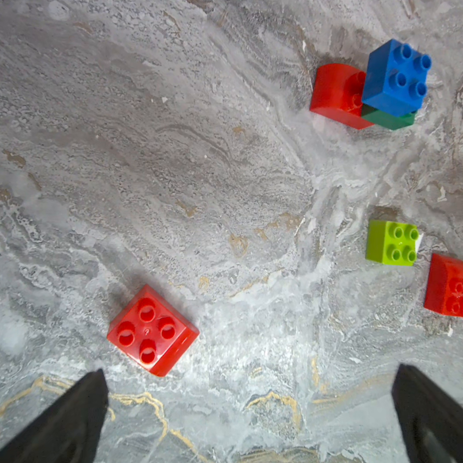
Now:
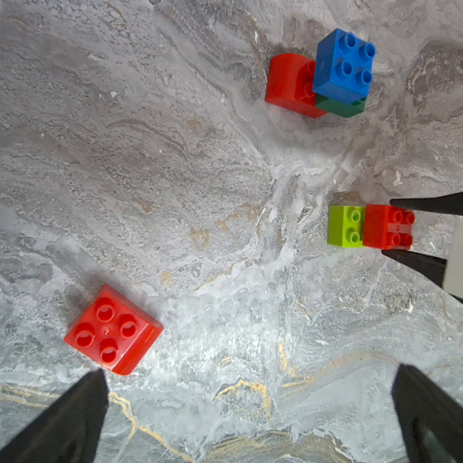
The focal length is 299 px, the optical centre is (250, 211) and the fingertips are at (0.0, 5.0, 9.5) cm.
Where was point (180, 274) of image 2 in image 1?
[218, 279]
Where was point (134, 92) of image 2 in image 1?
[183, 98]
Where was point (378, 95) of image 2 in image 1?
[425, 108]
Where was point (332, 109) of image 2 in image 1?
[379, 121]
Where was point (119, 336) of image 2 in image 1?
[158, 338]
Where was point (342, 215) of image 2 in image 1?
[383, 230]
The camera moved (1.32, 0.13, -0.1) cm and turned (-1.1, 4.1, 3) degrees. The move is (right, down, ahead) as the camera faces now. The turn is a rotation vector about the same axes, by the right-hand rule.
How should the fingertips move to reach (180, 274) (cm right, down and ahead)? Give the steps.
Same point in image 1: (218, 279)
Lens distortion: small
Without the rotation = (218, 279) rotated by (1.1, -4.1, -3) degrees = (200, 276)
Parallax in x = 200 - 180 = 20 px
Pixels from centre = 200 - 250 = -50 px
Depth = (focal length * move right - pixels from centre * move ahead) / parallax = (299 * 1.32 - (-50) * (-0.1)) / 20 = (394.68 - 5) / 20 = 389.68 / 20 = 19.5 cm
Right of the camera ~ -4.6 cm
Down from the camera ~ 3.8 cm
Offset = (right, down, depth) - fingertips = (-4.6, 3.8, 19.5) - (0.0, 5.0, 9.5) = (-4.6, -1.2, 10.0) cm
Between the fingers? no
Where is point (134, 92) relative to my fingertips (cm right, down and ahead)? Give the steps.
Same point in image 1: (183, 98)
Lens distortion: small, but non-square pixels can throw off triangulation
Depth ~ 18.8 cm
Right of the camera ~ -7.3 cm
Down from the camera ~ -7.0 cm
Offset = (right, down, depth) - fingertips = (-7.3, -7.0, 18.8) - (0.0, 5.0, 9.5) = (-7.3, -12.0, 9.3) cm
Between the fingers? no
